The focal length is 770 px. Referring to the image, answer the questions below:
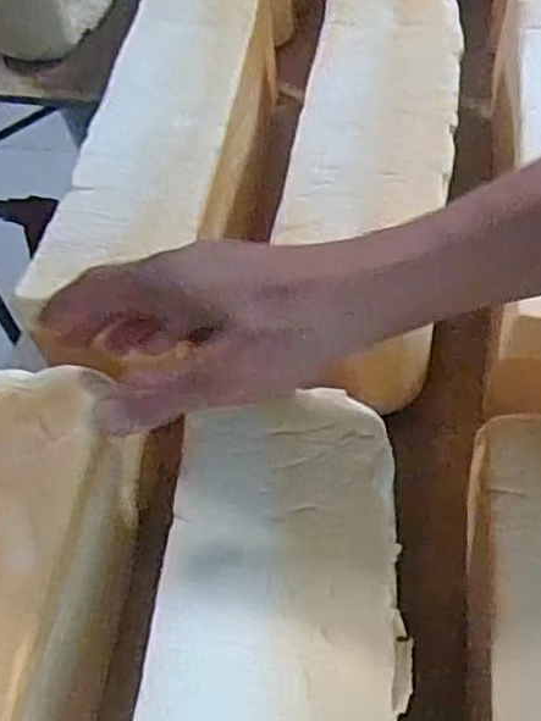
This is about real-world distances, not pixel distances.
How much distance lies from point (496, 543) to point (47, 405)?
22.3cm

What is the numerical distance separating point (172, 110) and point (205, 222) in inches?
3.97

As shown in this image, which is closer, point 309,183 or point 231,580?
point 231,580

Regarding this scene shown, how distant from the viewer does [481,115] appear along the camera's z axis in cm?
63.9

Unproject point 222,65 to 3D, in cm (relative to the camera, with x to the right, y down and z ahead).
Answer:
(-3.2, -20.3, 52.5)

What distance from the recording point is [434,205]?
1.440 ft

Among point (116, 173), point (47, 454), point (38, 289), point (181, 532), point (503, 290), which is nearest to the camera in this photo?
point (503, 290)

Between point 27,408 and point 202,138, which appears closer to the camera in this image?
point 27,408

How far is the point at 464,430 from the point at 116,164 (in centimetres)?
26.7

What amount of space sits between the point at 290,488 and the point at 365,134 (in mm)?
242

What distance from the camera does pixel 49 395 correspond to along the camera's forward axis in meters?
0.40

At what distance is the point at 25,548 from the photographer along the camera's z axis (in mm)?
351

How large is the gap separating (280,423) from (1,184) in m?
0.96

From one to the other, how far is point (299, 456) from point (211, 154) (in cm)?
22.0

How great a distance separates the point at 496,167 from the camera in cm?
63.8

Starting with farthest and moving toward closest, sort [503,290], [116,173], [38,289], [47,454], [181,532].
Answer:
[116,173] → [38,289] → [47,454] → [181,532] → [503,290]

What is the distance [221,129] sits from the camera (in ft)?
1.61

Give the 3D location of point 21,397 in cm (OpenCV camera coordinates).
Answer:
(-12.3, 1.8, 39.8)

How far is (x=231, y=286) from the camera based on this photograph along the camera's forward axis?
306 millimetres

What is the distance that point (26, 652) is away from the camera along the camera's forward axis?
0.33 metres

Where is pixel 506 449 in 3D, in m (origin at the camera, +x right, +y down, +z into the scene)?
(0.105, 0.040, 0.340)

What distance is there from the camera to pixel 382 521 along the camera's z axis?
336mm
